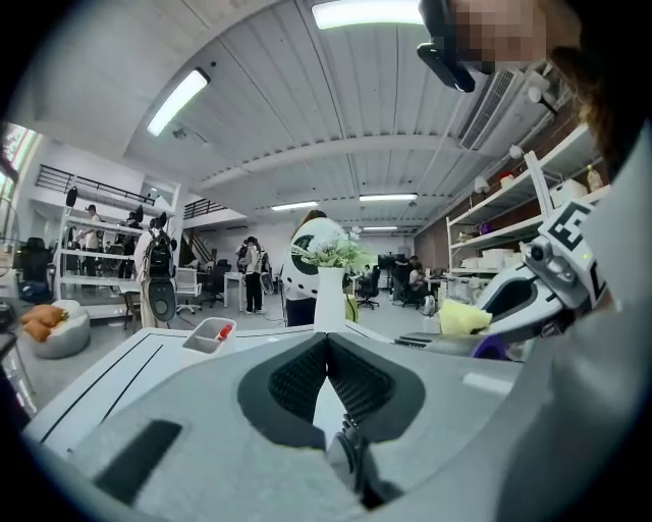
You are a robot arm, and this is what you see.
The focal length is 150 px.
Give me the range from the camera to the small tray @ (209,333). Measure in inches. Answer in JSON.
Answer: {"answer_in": 12.5}
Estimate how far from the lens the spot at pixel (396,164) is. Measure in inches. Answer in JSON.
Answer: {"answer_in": 100.7}
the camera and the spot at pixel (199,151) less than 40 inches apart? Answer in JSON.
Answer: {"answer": false}
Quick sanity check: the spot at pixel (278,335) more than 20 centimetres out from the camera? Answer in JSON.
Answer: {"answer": true}
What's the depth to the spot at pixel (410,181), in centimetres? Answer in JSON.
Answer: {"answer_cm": 305.9}
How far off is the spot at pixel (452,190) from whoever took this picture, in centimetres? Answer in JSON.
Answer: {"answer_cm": 308.9}
